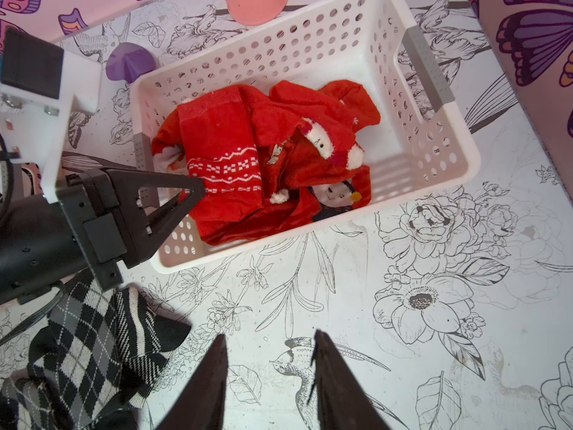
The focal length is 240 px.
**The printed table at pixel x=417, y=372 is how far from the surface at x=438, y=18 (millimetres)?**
Roughly 398 millimetres

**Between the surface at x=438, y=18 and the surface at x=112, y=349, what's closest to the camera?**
The surface at x=112, y=349

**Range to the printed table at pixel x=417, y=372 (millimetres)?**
Roughly 258 millimetres

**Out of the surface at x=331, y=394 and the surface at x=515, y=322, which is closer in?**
The surface at x=331, y=394

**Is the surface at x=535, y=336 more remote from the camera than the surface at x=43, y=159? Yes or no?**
Yes

